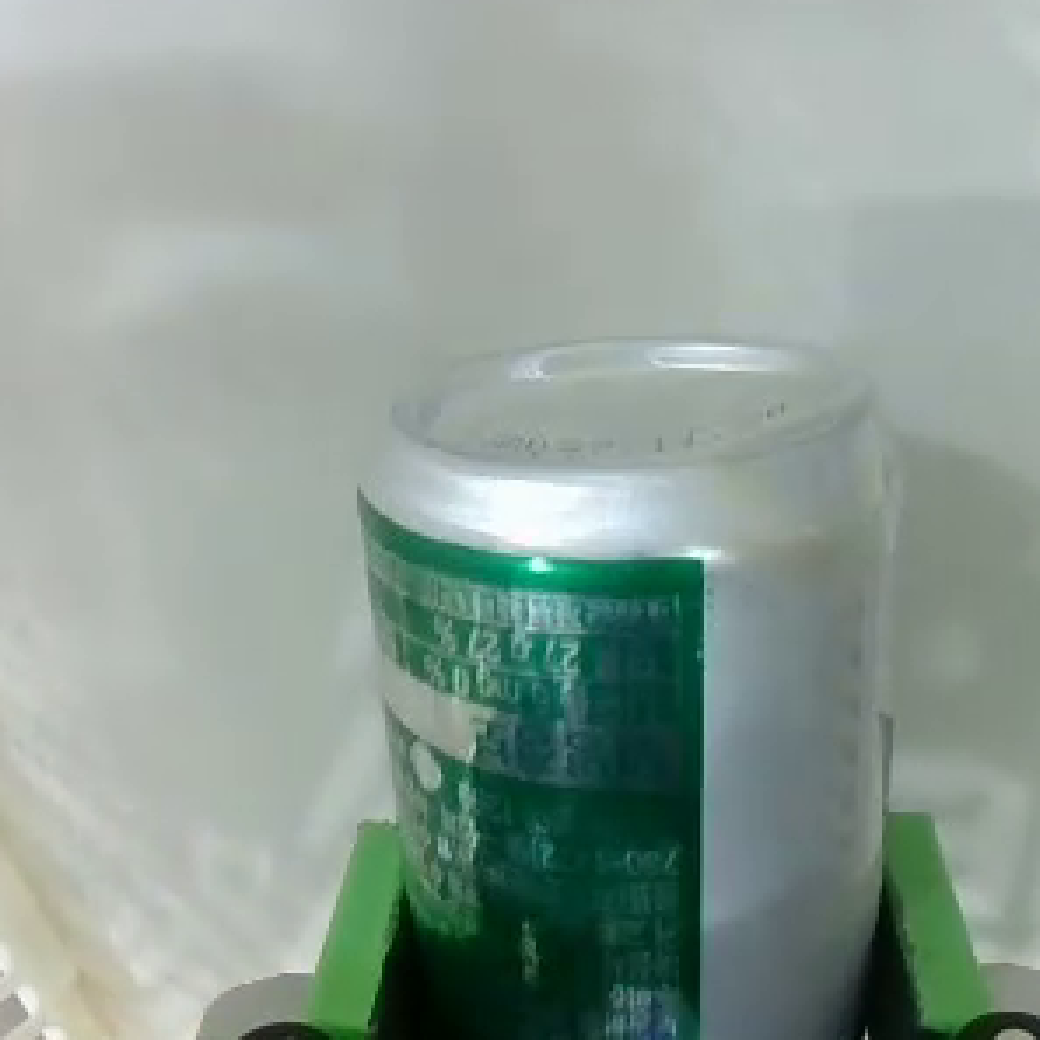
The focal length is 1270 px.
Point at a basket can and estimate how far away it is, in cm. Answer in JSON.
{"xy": [621, 786], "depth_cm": 10.2}
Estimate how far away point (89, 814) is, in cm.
21.3
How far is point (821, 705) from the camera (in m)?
0.104
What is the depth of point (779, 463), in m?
0.099
